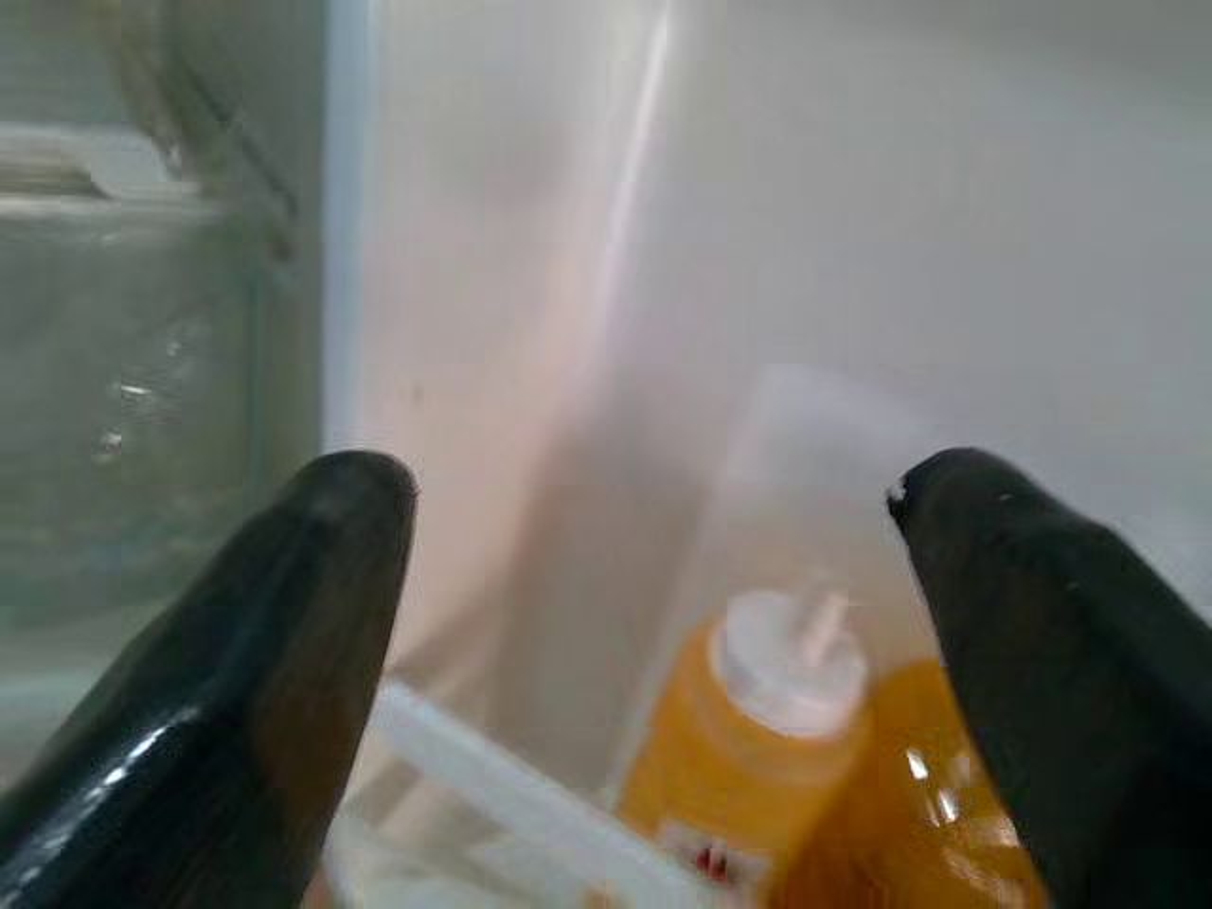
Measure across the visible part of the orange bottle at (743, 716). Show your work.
Real span ≈ 4.6 cm
Edges: (671, 671), (845, 779)
Span in pixels = √((845 - 671)² + (779 - 671)²) = 205 px
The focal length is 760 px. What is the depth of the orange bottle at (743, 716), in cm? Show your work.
Depth = focal length × real span / span in pixels = 760 × 4.6 / 205 = 17.1 cm
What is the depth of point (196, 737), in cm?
5.5
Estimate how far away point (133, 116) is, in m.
0.277
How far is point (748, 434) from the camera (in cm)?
20.4
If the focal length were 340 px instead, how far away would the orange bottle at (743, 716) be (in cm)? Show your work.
Depth = focal length × real span / span in pixels = 340 × 4.6 / 205 = 7.6 cm
